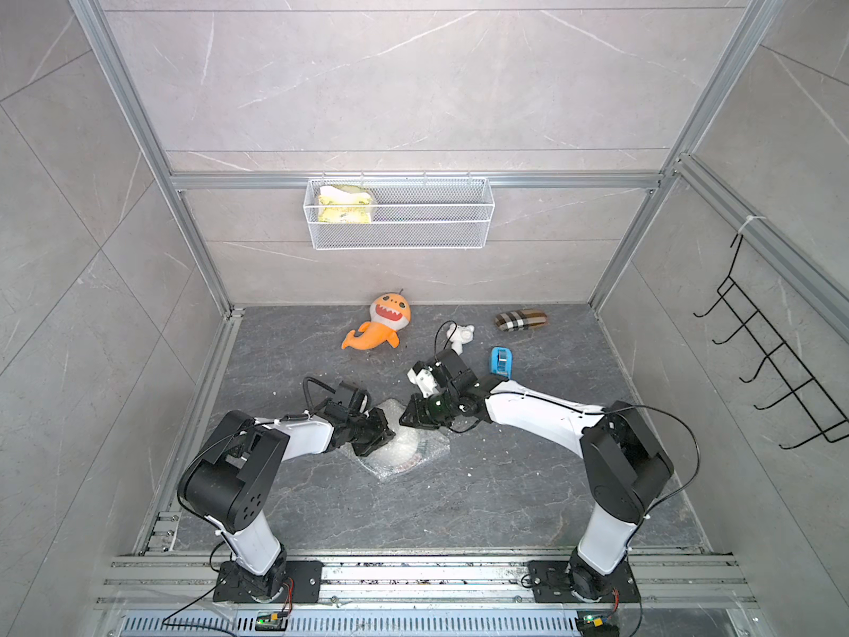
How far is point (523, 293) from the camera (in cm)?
123.3
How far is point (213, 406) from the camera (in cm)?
102.8
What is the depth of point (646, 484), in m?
0.483
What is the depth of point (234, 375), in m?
1.068
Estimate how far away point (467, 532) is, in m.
0.814
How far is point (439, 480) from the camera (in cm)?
87.9
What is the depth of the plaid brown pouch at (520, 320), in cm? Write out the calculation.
Opposite edges: (493, 320), (548, 320)
True size ≈ 16.3 cm
Apparent size = 548 - 493 = 55 px
Focal length ≈ 390 px
Depth = focal length × true size / apparent size = 390 × 16.3 / 55 = 115.6 cm
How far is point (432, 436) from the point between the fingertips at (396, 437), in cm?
8.6
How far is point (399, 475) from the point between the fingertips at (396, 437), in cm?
9.2
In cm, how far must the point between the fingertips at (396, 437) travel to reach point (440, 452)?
10.8
